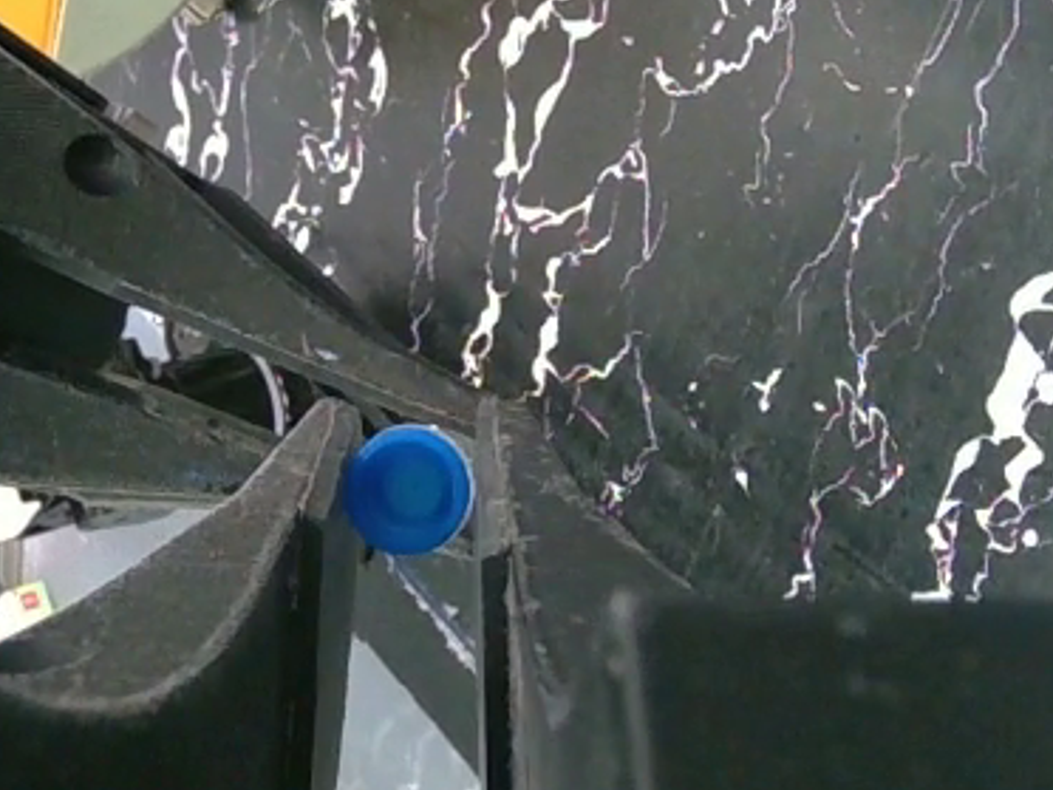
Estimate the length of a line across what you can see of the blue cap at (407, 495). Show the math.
Actual span ≈ 1.3 cm
Edges: (407, 426), (407, 553)
Span in the image = 553 - 426 = 127 px
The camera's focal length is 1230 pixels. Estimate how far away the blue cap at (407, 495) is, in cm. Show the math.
Depth = focal length * actual span / span in the image = 1230 * 1.3 / 127 = 12.6 cm
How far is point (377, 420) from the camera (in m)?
0.188
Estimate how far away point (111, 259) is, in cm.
16.1
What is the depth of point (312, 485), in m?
0.110
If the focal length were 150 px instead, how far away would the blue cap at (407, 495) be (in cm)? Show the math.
Depth = focal length * actual span / span in the image = 150 * 1.3 / 127 = 1.5 cm
